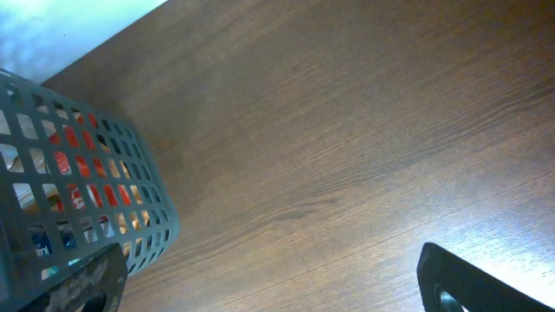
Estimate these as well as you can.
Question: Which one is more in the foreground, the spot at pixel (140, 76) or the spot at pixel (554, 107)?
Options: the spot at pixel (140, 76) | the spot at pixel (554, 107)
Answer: the spot at pixel (554, 107)

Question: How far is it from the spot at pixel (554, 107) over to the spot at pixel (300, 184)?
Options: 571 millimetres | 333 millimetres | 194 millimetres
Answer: 333 millimetres

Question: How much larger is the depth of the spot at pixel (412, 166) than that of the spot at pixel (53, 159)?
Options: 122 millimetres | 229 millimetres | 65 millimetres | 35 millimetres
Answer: 122 millimetres

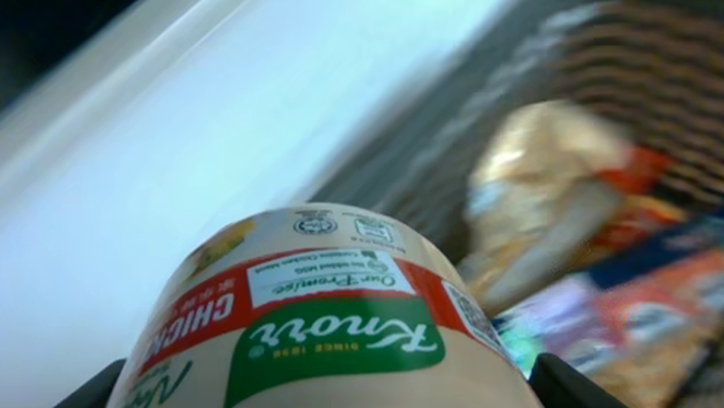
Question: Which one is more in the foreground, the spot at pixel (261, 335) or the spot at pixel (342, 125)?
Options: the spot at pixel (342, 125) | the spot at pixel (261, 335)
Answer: the spot at pixel (261, 335)

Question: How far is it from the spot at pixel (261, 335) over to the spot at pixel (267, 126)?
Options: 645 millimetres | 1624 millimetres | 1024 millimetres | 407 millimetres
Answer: 407 millimetres

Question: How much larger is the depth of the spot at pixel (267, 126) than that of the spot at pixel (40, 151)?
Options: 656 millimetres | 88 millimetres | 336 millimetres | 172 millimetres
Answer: 88 millimetres

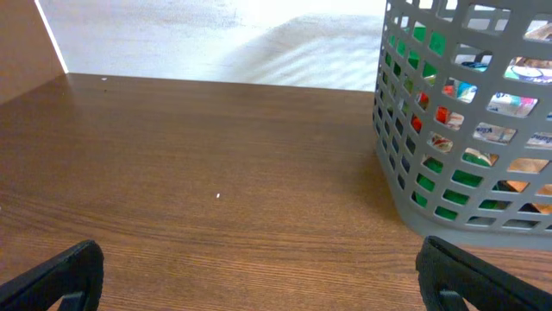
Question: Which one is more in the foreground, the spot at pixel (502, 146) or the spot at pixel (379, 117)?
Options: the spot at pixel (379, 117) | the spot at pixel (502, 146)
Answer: the spot at pixel (502, 146)

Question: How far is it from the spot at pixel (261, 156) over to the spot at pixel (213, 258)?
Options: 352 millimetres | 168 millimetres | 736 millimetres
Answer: 168 millimetres

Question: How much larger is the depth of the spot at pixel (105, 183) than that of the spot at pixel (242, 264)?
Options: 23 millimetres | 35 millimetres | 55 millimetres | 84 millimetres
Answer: 84 millimetres

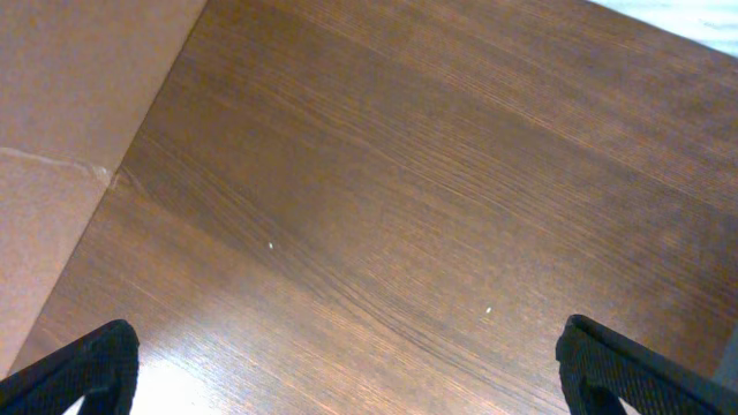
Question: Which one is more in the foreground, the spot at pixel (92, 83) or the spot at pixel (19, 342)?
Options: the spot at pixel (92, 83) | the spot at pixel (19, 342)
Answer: the spot at pixel (92, 83)

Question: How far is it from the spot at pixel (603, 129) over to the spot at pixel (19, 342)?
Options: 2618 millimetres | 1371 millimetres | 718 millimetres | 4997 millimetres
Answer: 718 millimetres

